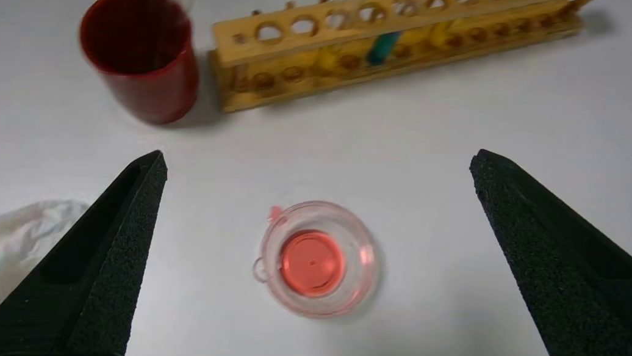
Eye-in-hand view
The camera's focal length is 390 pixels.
(1) I'm trying to figure out if the point at (61, 345) or the opaque dark red cup near (140, 54) is closer to the camera. Which?
Solution: point at (61, 345)
(2) Which of these two is further from the camera: the point at (387, 251), the point at (225, 27)?
Solution: point at (387, 251)
(3) Which one is farther, camera-wise: the long wooden rack near (391, 25) or the point at (502, 50)?
Solution: point at (502, 50)
(4) What is the depth value of the point at (373, 344), in cm? Roughly is fine. Digits only.
Solution: 33
(5) Tell me the distance from the viewpoint to the point at (390, 151). [cm] Roughly is fine. Digits only.
Solution: 39
